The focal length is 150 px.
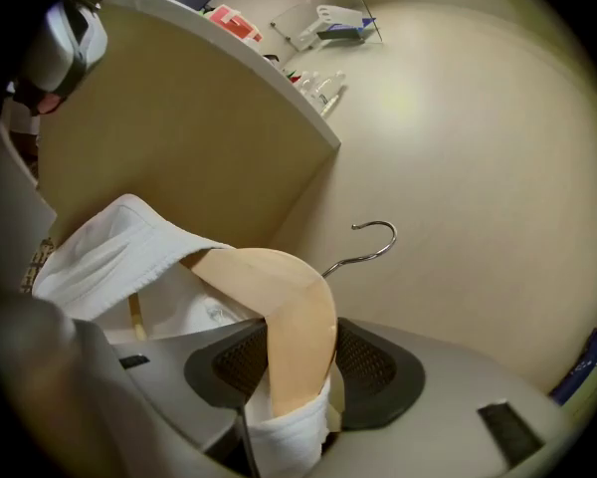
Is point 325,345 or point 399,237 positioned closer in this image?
point 325,345

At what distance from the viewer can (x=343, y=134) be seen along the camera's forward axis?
35.4 centimetres

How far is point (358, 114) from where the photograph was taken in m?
0.33

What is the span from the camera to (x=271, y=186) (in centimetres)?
35.8

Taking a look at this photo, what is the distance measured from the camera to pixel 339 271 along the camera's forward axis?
1.110ft

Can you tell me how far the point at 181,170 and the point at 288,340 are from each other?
297 millimetres

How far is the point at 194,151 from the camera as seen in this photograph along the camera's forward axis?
8.06 inches

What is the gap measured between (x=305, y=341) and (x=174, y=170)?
307 mm

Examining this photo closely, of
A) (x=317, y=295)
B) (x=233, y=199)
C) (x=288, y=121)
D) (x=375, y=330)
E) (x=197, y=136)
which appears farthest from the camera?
(x=233, y=199)

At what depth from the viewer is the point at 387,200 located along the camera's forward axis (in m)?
0.28

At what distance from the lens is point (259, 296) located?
0.10 meters

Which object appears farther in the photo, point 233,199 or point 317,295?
point 233,199

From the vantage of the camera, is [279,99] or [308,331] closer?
[308,331]

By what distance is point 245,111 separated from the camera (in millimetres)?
201

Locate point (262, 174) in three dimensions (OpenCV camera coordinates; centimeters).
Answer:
(-8.2, -14.4, 31.9)

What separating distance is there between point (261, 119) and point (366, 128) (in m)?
0.27

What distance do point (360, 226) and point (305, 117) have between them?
0.859ft

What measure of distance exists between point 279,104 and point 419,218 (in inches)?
13.35

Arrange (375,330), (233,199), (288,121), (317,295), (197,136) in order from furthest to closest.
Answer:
(233,199) → (288,121) → (197,136) → (317,295) → (375,330)

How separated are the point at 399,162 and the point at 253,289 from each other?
0.36 m

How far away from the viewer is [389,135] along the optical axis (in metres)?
0.28

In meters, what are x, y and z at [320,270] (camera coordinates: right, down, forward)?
(0.056, 0.078, 0.369)

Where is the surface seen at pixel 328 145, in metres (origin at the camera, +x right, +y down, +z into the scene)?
(0.077, -0.241, 0.350)
